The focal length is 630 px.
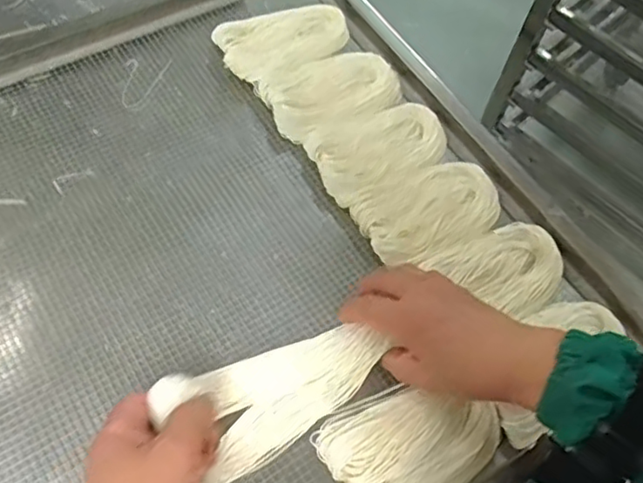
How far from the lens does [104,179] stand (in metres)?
0.586

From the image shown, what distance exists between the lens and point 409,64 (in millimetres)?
663

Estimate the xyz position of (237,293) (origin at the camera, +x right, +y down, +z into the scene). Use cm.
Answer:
(-7.3, 4.5, 54.3)

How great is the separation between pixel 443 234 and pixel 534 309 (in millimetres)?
101

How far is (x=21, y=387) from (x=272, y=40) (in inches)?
15.93

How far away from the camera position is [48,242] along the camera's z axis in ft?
1.800

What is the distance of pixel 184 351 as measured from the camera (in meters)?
0.513

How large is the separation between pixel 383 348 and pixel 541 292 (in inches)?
6.29

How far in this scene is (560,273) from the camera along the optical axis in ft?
1.864

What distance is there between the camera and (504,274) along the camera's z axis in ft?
1.807

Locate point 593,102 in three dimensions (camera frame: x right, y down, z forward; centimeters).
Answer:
(44.0, -22.5, 101.4)

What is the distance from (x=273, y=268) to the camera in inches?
22.00

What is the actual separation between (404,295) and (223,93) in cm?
30.8

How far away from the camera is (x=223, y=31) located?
649 millimetres

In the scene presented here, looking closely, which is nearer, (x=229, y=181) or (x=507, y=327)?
(x=507, y=327)

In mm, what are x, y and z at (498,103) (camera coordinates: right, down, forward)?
(326, -254, 1153)

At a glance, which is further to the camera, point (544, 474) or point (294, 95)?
point (294, 95)

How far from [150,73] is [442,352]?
41.9 cm

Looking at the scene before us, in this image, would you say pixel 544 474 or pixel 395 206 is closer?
pixel 544 474

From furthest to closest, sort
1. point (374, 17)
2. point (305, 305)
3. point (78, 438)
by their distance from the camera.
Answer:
point (374, 17)
point (305, 305)
point (78, 438)

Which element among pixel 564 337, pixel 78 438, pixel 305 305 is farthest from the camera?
pixel 305 305

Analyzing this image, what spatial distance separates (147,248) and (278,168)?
14.7 cm

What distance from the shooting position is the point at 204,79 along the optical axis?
65.2cm
